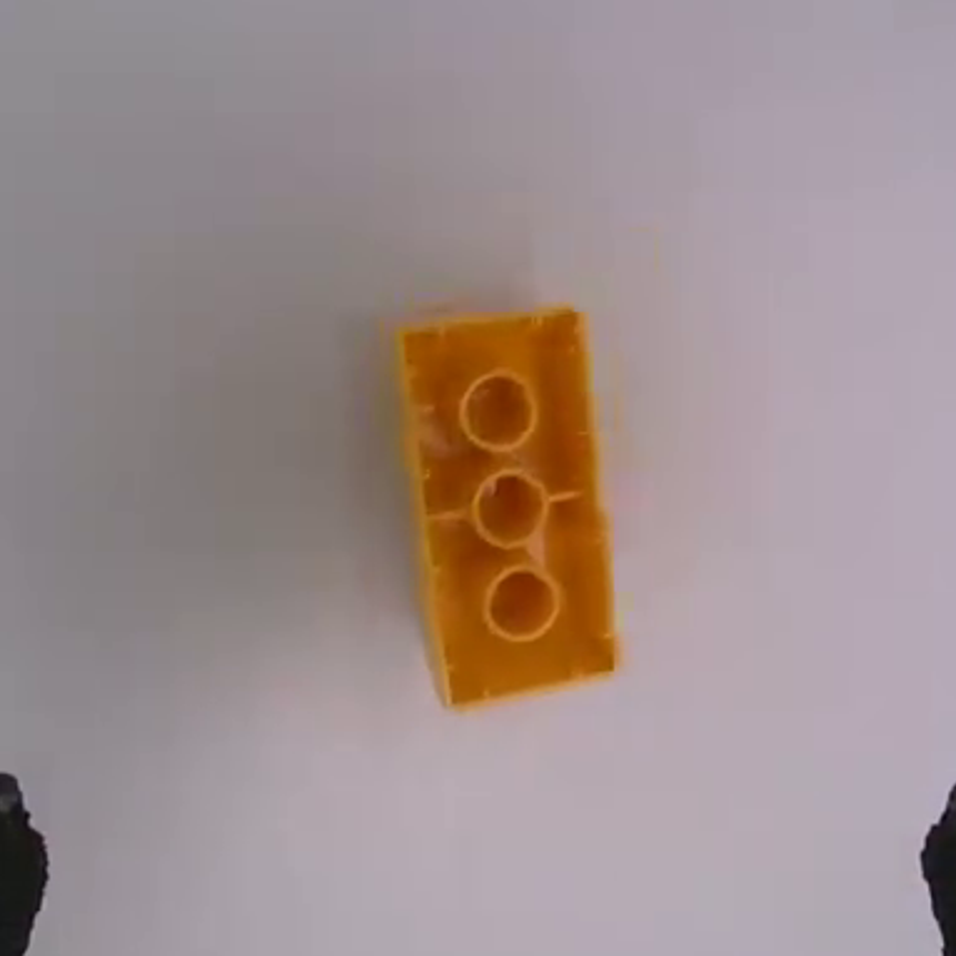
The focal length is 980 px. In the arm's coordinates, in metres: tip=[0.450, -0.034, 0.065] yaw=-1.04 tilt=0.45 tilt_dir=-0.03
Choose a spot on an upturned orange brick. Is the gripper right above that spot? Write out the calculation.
Upturned orange brick: pixel (510, 512)
Going straight down, the gripper lands at: (357, 629)
Offset right in the image ≈ 0.024 m
Offset up in the image ≈ 0.024 m
Image right, in the arm's axes = (cos(yaw), sin(yaw)) = (cos(-1.04), sin(-1.04)) = (0.506, -0.862)
Image up, in the arm's axes = (-sin(yaw), cos(yaw)) = (0.862, 0.506)
Move = offset right × image right + offset up × image up = 0.024 × (0.506, -0.862) + 0.024 × (0.862, 0.506) = (0.033, -0.009) m
New position = tip + move = (0.450, -0.034) + (0.033, -0.009) = (0.483, -0.043) m
Distance to move = √(0.033² + (-0.009)²) = 0.034 m
Lined up (within 0.02 m)? 0.034 ≥ 0.02, so no
